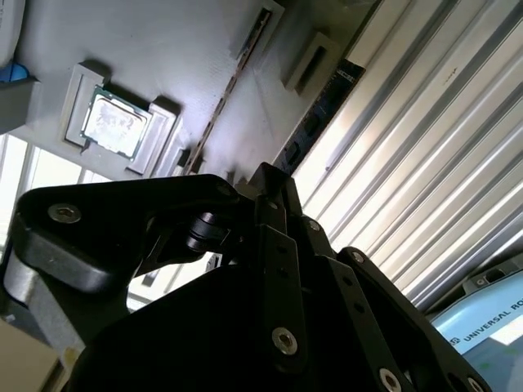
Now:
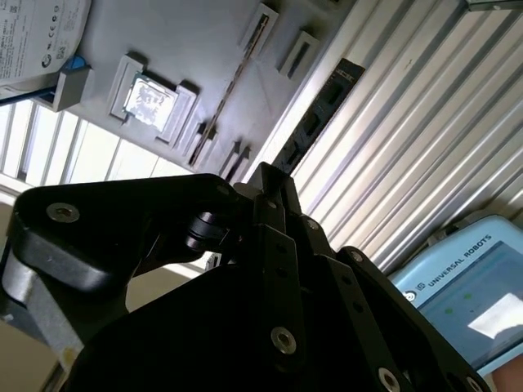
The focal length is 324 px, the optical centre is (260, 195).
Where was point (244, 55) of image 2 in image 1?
[238, 63]
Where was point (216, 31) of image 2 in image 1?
[200, 31]
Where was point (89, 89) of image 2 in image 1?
[36, 107]
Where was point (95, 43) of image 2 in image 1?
[39, 48]
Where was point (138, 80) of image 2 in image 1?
[98, 97]
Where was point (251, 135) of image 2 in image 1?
[248, 163]
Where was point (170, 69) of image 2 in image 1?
[141, 81]
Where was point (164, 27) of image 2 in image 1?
[131, 26]
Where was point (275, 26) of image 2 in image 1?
[280, 25]
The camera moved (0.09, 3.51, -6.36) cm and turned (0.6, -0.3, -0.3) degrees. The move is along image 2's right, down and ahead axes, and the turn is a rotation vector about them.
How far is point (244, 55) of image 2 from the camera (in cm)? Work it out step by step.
In image 1: (238, 63)
Lens distortion: small
Without the rotation = (238, 63) rotated by (-0.6, 0.3, 0.3) degrees = (240, 67)
Parallax in y = 67 - 55 = 12 px
Pixels from centre = 67 - 195 = -128 px
Depth = (focal length * move down - pixels from centre * move ahead) / parallax = (324 * 3.51 - (-128) * (-6.36)) / 12 = (1137.24 - 814.08) / 12 = 323.16 / 12 = 26.9 cm
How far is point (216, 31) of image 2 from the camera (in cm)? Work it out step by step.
In image 1: (200, 31)
Lens distortion: small
Without the rotation = (200, 31) rotated by (-0.6, 0.3, 0.3) degrees = (203, 35)
Parallax in x = 203 - 216 = -13 px
Pixels from centre = 203 - 260 = -57 px
Depth = (focal length * move right - pixels from centre * move ahead) / parallax = (324 * 0.09 - (-57) * (-6.36)) / (-13) = (29.16 - 362.52) / (-13) = -333.36 / (-13) = 25.6 cm
